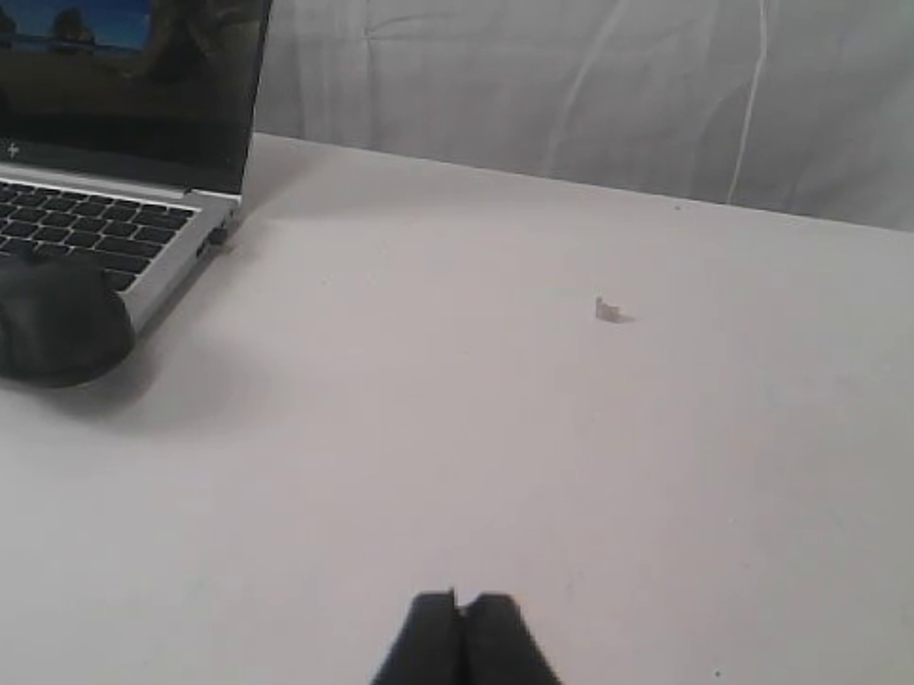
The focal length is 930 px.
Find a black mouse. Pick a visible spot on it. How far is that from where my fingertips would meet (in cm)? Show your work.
Where the fingertips would meet: at (463, 660), depth: about 12.0 cm
Black mouse: at (52, 326), depth: about 40.9 cm
Forward = object depth - fingertip depth = 40.9 - 12.0 = 28.9 cm
Right of the fingertips: about -17.6 cm
Down from the fingertips: about -6.9 cm
Straight-line distance = sqrt(forward^2 + right^2 + down^2) = sqrt(28.9^2 + (-17.6)^2 + (-6.9)^2) = 34.5 cm
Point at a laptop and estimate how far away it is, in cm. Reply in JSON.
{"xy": [69, 127], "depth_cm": 57.6}
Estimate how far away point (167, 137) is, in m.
0.574
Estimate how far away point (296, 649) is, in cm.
32.7
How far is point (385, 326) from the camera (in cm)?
50.1
